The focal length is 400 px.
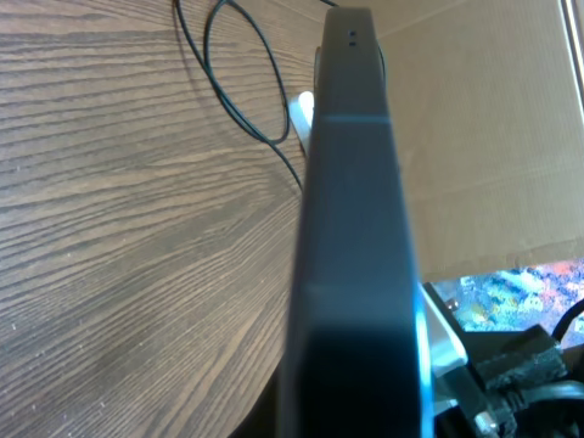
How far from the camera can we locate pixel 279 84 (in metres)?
0.558

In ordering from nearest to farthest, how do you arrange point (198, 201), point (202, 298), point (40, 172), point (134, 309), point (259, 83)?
point (40, 172), point (134, 309), point (202, 298), point (198, 201), point (259, 83)

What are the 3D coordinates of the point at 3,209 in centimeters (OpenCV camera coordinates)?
(-15.6, -0.5, 22.5)

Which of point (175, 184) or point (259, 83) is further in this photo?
point (259, 83)

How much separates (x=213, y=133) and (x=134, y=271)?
171mm

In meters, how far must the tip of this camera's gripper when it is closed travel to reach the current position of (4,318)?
0.195

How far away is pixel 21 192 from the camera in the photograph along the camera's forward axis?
0.771ft

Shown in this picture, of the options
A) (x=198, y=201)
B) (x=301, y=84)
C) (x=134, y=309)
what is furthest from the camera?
(x=301, y=84)

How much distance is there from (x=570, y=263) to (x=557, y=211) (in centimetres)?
13.0

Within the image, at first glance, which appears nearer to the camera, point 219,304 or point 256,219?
point 219,304

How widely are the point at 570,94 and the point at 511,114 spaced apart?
10.9cm

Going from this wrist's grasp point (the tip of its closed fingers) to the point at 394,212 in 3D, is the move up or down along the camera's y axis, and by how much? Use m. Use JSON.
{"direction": "up", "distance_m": 0.035}

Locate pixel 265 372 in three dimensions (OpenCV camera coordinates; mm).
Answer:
(-24, 149, 383)

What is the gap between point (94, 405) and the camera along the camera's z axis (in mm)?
240

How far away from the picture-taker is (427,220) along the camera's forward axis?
3.049 feet

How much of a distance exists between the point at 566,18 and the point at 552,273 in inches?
20.83

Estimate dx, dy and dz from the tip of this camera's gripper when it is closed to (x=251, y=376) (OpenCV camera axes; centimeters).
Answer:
(-4.3, 11.1, 27.0)

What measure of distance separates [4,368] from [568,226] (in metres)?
0.949

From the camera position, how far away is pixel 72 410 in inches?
9.03

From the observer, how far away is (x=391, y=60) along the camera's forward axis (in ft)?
2.830

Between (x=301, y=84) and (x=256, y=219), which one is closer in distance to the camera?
(x=256, y=219)

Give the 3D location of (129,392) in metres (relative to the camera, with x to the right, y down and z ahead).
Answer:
(-0.104, 0.112, 0.261)

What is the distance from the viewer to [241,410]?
1.128 ft

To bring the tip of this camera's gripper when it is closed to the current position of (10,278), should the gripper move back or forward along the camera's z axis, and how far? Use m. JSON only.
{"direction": "forward", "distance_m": 0.125}

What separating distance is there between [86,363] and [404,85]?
0.818m

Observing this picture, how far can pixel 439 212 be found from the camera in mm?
909

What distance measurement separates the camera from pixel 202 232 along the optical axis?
1.167ft
